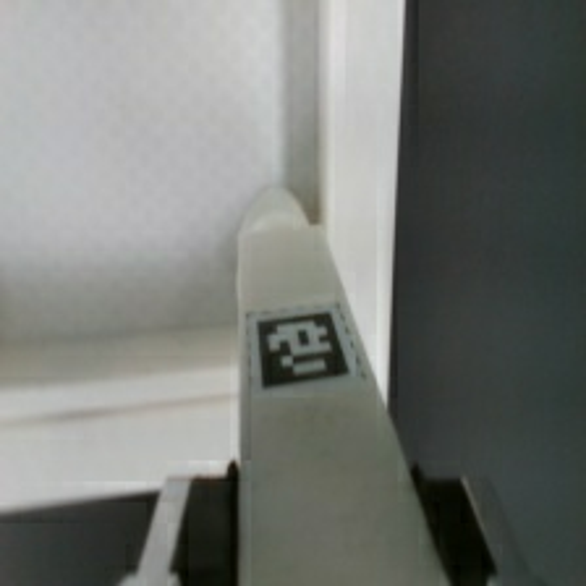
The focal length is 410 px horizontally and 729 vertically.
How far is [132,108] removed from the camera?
0.17 meters

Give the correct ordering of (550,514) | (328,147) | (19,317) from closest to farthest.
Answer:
1. (328,147)
2. (19,317)
3. (550,514)

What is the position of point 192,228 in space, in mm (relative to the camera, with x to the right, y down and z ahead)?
(-45, -14, 179)

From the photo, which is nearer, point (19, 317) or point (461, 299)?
point (19, 317)

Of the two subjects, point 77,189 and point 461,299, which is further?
point 461,299

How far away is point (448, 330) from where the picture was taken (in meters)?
0.21

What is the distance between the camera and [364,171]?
0.15 metres

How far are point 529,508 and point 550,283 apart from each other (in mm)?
76

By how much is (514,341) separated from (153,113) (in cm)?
18.3

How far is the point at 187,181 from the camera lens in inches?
6.87

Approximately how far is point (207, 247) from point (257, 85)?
0.04 m

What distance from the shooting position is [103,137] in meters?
0.17

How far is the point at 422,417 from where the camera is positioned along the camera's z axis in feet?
0.70

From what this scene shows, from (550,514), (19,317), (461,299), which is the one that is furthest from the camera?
(550,514)

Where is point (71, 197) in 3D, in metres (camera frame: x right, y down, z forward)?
(-0.093, -0.021, 0.171)

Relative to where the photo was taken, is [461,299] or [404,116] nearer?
[404,116]

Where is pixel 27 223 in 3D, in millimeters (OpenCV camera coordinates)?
(-111, -15, 171)

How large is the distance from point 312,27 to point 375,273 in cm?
6.2

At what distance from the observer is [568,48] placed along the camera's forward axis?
18.4 cm

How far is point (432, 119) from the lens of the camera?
18.4 centimetres

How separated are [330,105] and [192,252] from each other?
7.1 cm

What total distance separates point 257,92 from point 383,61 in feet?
0.17

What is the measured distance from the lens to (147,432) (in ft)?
0.54
